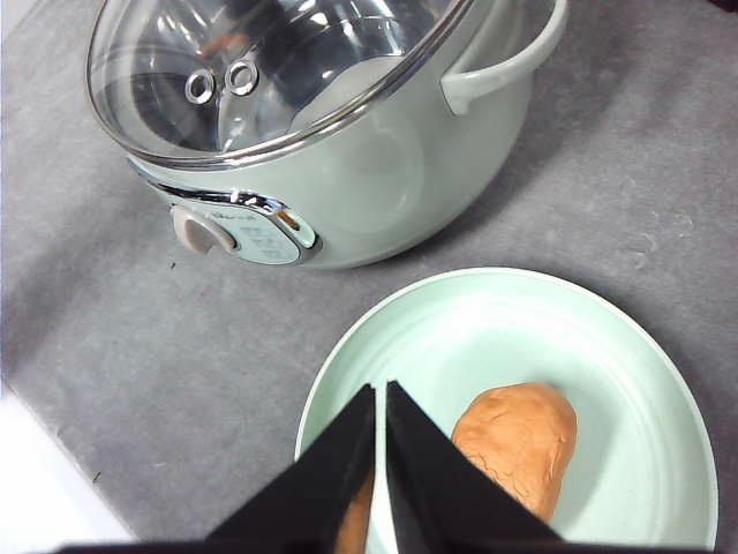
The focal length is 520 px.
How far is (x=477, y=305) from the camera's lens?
298 millimetres

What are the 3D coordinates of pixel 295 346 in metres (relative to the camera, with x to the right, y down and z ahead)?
(-0.055, 0.047, 0.344)

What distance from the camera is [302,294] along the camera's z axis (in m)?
0.358

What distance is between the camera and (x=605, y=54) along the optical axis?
348 millimetres

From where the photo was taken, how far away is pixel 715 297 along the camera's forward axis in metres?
0.269

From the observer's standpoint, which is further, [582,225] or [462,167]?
[582,225]

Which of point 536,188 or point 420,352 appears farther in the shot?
point 536,188

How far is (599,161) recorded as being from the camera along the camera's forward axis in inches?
12.60

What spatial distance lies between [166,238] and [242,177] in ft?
0.693

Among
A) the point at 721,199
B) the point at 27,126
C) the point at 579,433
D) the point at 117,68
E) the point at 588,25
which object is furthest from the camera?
the point at 27,126

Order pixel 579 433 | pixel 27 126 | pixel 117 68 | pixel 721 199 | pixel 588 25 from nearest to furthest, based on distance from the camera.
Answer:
pixel 579 433 < pixel 721 199 < pixel 117 68 < pixel 588 25 < pixel 27 126

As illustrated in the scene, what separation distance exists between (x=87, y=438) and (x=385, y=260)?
24.9 cm

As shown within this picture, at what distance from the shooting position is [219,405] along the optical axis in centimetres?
34.6

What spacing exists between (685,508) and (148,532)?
0.990 ft

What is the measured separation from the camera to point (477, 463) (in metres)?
0.220

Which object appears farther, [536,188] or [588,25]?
[588,25]

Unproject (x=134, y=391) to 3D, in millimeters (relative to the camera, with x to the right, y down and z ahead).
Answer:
(-175, 83, 375)

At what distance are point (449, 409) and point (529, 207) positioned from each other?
0.437 feet

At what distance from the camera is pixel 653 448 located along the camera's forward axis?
0.246 m

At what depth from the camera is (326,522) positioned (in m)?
0.070

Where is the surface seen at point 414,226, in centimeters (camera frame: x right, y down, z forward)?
(2.0, -2.8, 29.5)

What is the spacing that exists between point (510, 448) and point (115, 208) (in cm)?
39.7

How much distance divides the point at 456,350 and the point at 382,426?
65mm
